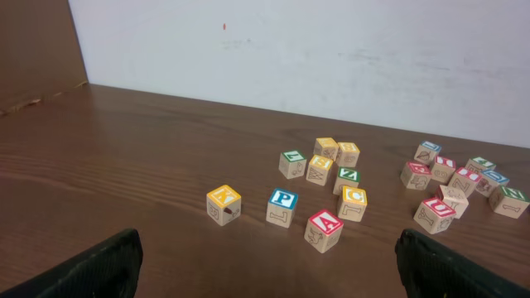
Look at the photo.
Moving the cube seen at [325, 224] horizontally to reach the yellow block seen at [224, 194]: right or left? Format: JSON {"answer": "left"}
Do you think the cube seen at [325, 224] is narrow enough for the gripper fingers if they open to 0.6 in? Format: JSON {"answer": false}
